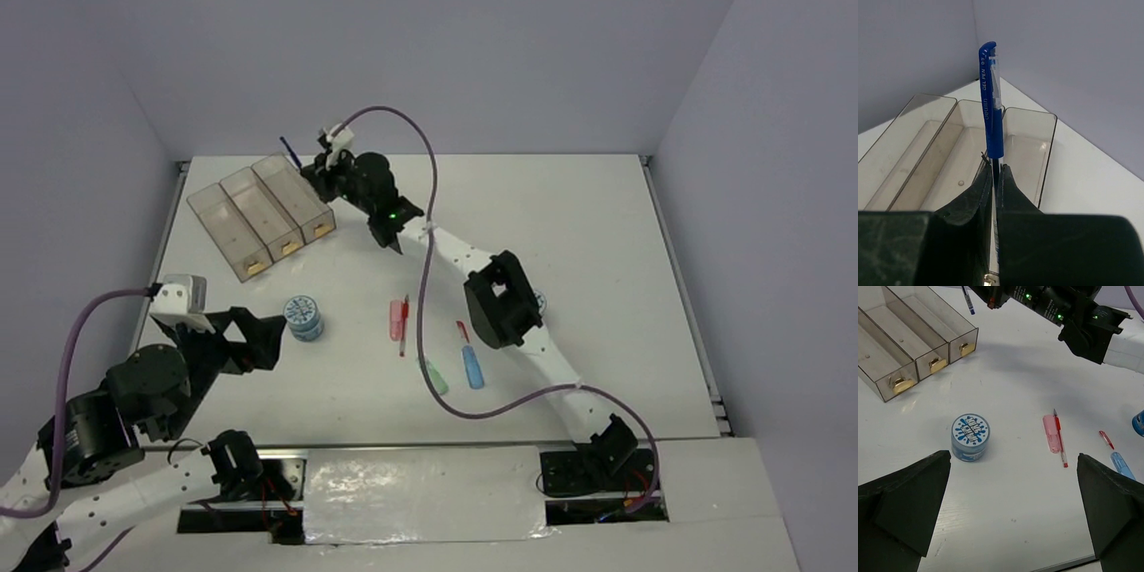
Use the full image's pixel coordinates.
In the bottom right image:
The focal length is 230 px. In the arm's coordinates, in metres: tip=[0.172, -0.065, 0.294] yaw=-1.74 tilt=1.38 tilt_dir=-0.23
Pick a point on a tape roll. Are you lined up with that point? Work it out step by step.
Tape roll: pixel (971, 437)
Spot straight below the gripper: (971, 517)
Error right in the image ≈ -0.020 m
Error up in the image ≈ 0.114 m
Image right, in the arm's axes = (cos(yaw), sin(yaw)) = (cos(-1.74), sin(-1.74)) = (-0.168, -0.986)
Image up, in the arm's axes = (-sin(yaw), cos(yaw)) = (0.986, -0.168)
Move = error right × image right + error up × image up = -0.020 × (-0.168, -0.986) + 0.114 × (0.986, -0.168) = (0.116, 0.001) m
Goal = tip + move = (0.172, -0.065) + (0.116, 0.001) = (0.288, -0.064) m
Distance to move = √(0.116² + 0.001²) = 0.116 m
Lined up (within 0.02 m)? 0.116 ≥ 0.02, so no
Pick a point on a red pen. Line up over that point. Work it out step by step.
Red pen: pixel (1060, 438)
Spot straight below the gripper: (971, 517)
Error right in the image ≈ 0.169 m
Error up in the image ≈ 0.169 m
Image right, in the arm's axes = (cos(yaw), sin(yaw)) = (cos(-1.74), sin(-1.74)) = (-0.168, -0.986)
Image up, in the arm's axes = (-sin(yaw), cos(yaw)) = (0.986, -0.168)
Move = error right × image right + error up × image up = 0.169 × (-0.168, -0.986) + 0.169 × (0.986, -0.168) = (0.138, -0.195) m
Goal = tip + move = (0.172, -0.065) + (0.138, -0.195) = (0.310, -0.260) m
Distance to move = √(0.138² + (-0.195)²) = 0.239 m
Lined up already (within 0.02 m)? 0.239 ≥ 0.02, so no
